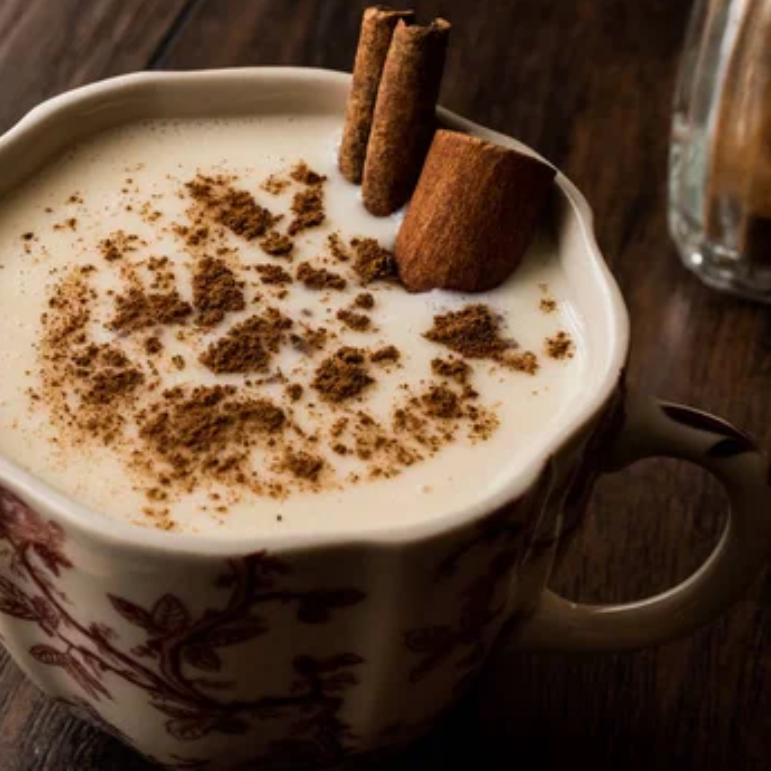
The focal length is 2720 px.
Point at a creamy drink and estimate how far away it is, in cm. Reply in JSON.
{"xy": [240, 340], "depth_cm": 36.0}
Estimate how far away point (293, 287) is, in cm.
37.1
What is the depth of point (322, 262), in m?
0.38
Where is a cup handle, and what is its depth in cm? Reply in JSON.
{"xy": [718, 568], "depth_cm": 36.9}
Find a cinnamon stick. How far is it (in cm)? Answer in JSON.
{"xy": [403, 115], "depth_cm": 37.5}
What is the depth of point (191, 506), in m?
0.34
